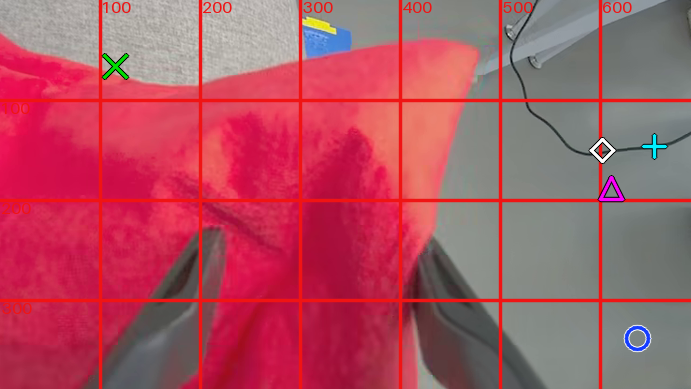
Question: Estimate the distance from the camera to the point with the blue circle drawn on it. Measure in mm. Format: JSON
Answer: {"result_mm": 1016}

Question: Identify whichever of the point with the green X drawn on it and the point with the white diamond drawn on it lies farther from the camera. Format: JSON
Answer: {"result": "point with the white diamond drawn on it"}

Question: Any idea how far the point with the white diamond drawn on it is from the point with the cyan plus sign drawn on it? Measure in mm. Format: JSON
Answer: {"result_mm": 212}

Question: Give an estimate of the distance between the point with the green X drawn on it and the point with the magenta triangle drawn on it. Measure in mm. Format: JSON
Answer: {"result_mm": 1143}

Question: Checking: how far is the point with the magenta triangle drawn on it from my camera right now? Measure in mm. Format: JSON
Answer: {"result_mm": 1097}

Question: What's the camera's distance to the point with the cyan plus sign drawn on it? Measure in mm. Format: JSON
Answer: {"result_mm": 1220}

